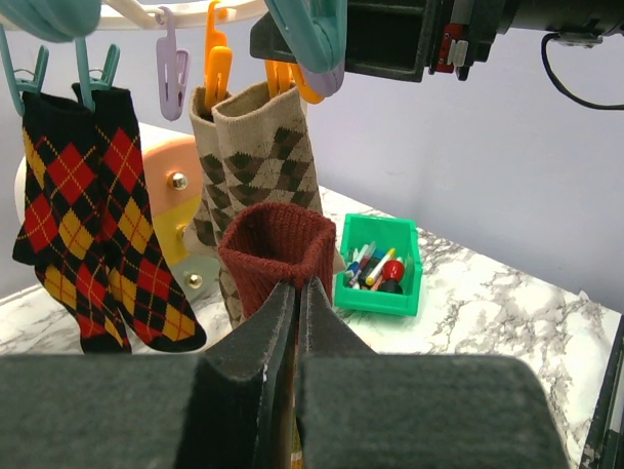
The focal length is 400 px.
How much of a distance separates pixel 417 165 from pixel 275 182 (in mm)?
597

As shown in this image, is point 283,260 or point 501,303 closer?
point 283,260

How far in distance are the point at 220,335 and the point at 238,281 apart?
0.435 meters

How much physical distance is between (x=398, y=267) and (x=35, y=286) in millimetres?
569

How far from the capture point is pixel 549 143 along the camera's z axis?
2.134ft

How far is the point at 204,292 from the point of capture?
2.061 ft

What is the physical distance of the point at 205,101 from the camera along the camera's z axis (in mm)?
301

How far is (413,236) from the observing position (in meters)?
0.651

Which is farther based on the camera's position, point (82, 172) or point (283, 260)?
point (82, 172)

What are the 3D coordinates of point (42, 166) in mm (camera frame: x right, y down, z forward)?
(-229, -58, 343)

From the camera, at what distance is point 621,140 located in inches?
23.10

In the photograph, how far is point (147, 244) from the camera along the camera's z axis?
388 millimetres

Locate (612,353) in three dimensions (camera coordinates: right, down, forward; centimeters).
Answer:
(42.9, 17.0, 55.8)

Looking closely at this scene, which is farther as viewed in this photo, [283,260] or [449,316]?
[449,316]

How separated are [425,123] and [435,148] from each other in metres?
0.052

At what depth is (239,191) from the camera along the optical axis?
285 millimetres

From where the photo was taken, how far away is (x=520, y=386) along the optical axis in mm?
31

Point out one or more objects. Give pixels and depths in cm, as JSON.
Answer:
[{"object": "red sock", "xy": [276, 245], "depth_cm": 18.0}]
